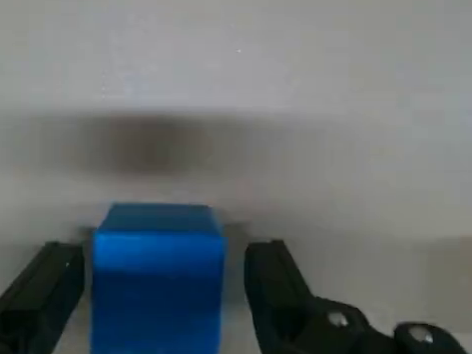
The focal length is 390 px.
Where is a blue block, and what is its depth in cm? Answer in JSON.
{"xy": [159, 254], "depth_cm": 14.1}
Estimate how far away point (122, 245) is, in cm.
14.0
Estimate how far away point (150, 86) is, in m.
0.186
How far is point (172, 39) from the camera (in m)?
0.186
